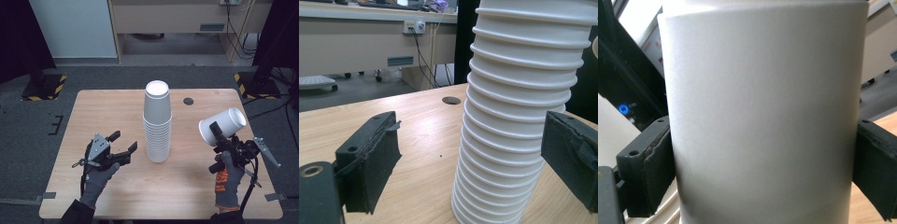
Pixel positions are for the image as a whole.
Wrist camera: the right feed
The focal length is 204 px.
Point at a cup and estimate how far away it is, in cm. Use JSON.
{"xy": [764, 116], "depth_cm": 5.4}
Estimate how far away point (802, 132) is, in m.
0.057
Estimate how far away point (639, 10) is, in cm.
171.3
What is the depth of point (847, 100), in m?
0.061
